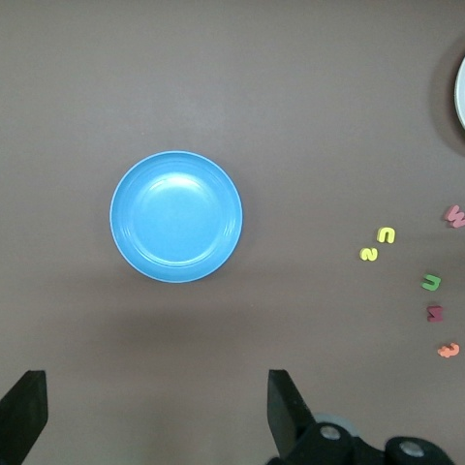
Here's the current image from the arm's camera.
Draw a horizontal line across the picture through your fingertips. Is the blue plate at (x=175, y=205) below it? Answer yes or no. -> no
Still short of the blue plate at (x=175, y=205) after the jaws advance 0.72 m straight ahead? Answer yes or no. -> no
